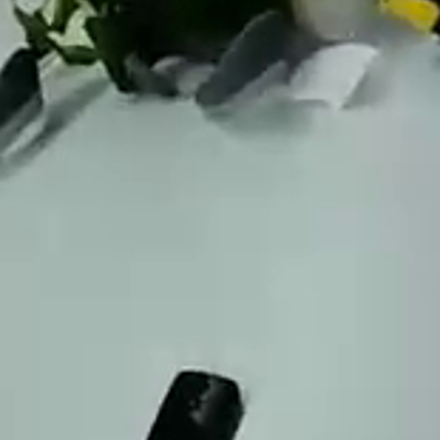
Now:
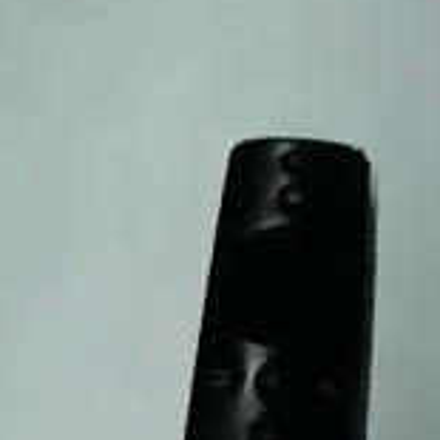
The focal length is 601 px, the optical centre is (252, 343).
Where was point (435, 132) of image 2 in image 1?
[314, 360]
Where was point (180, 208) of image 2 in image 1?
[167, 394]
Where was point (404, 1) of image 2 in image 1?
[328, 269]
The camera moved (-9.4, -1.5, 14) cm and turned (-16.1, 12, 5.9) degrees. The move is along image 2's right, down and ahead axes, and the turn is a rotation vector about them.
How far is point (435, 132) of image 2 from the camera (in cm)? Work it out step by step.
Match in image 1: (314, 360)
Lens distortion: too large to triangulate
Estimated depth: about 17.2 cm
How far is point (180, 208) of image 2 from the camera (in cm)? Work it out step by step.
Match in image 1: (167, 394)
Lens distortion: small
With the camera's turn undone = (167, 394) rotated by (16.1, -12, -5.9) degrees = (27, 237)
Disparity in x = 27 - 180 = -153 px
Pixels from centre = 27 - 252 = -225 px
Depth = (focal length * move right - pixels from centre * move ahead) / disparity = (601 * (-9.4) - (-225) * 14) / (-153) = (-5649.4 - (-3150)) / (-153) = -2499.4 / (-153) = 16.3 cm
